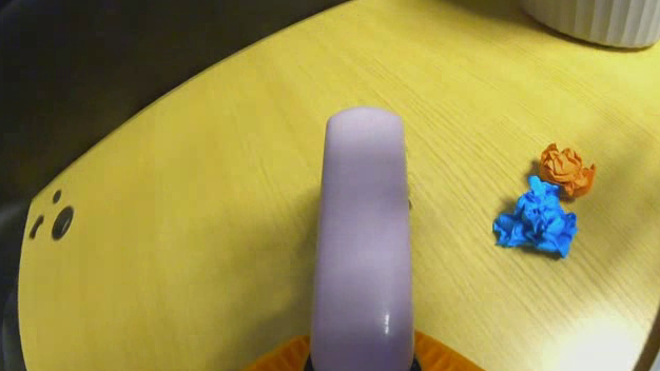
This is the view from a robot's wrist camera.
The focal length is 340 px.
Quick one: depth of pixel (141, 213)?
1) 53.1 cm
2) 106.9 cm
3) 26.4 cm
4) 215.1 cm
3)
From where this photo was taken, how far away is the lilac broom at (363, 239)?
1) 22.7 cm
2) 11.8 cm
2)
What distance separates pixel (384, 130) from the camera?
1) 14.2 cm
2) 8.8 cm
1)
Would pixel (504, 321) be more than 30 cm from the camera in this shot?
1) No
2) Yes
1)
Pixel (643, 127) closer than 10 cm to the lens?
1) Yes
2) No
2)
